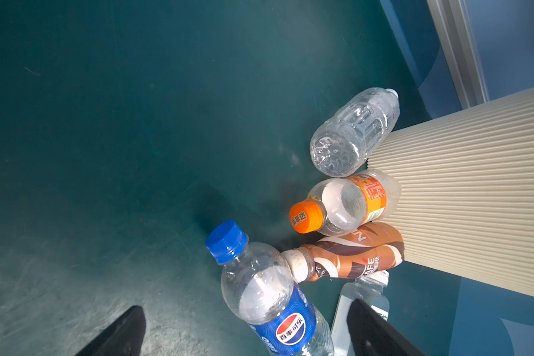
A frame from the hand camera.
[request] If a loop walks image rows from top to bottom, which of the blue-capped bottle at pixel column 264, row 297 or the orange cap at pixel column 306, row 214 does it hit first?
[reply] The orange cap.
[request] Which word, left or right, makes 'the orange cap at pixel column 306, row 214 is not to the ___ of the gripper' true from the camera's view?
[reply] Left.
